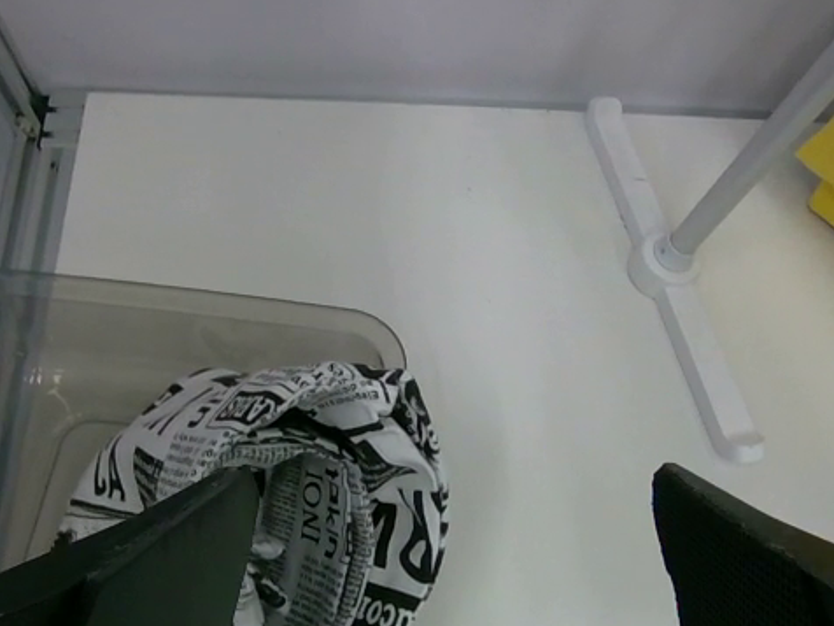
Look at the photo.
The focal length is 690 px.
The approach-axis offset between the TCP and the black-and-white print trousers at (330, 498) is 13.1 centimetres.
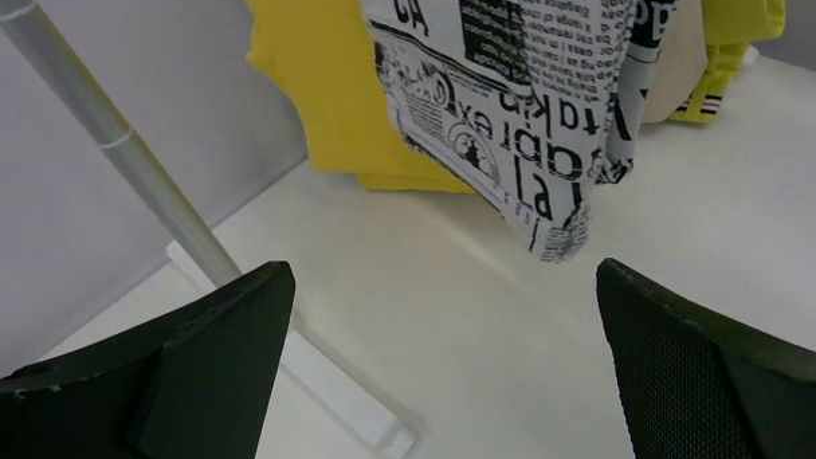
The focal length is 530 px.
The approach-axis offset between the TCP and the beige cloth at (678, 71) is 34.0 centimetres.
